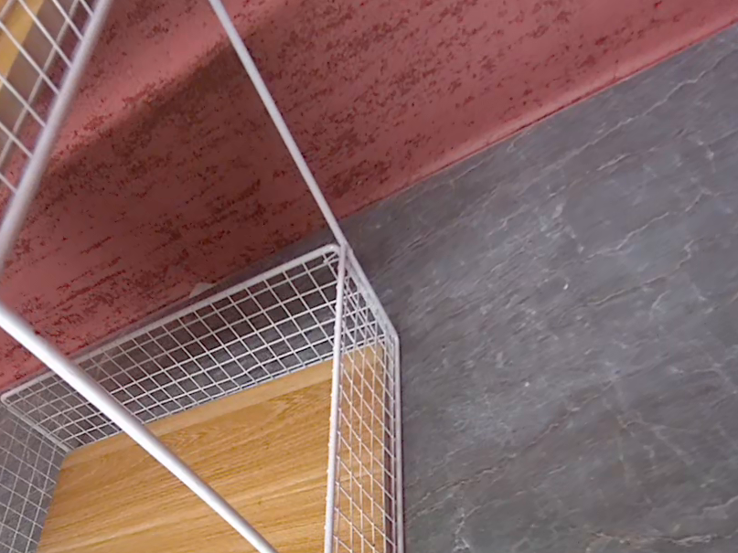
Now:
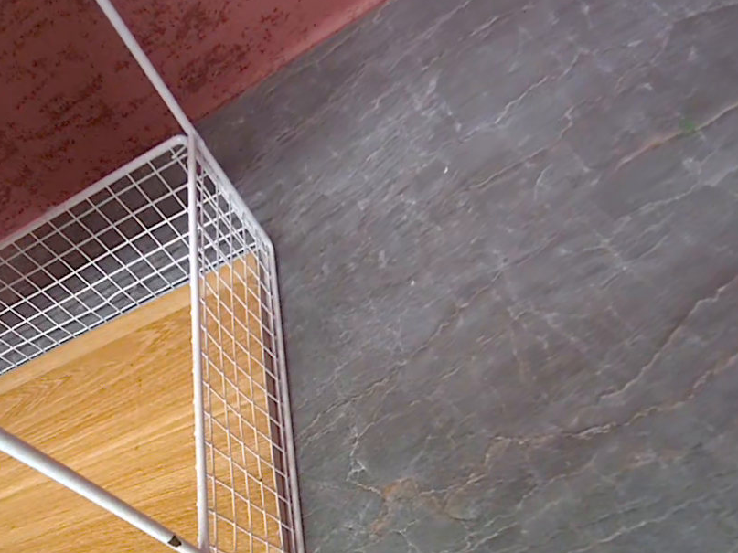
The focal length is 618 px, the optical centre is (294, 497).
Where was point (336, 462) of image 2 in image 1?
[441, 537]
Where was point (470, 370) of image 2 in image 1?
[576, 469]
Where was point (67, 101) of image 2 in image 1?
[228, 200]
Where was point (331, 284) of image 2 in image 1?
[450, 377]
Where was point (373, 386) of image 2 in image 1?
[482, 473]
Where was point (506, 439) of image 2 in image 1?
[607, 536]
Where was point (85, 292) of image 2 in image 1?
[229, 362]
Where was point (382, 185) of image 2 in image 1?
[505, 294]
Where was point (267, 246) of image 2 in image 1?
[394, 338]
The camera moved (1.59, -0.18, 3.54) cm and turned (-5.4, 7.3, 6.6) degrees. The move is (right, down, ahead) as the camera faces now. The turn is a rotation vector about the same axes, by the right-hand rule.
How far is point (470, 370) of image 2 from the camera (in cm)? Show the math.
In image 1: (576, 469)
Lens distortion: small, but non-square pixels can throw off triangulation
Depth by eye ≈ 27.8 cm
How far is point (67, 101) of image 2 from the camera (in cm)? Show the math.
In image 1: (228, 200)
Lens distortion: small, but non-square pixels can throw off triangulation
Depth by eye ≈ 43.2 cm
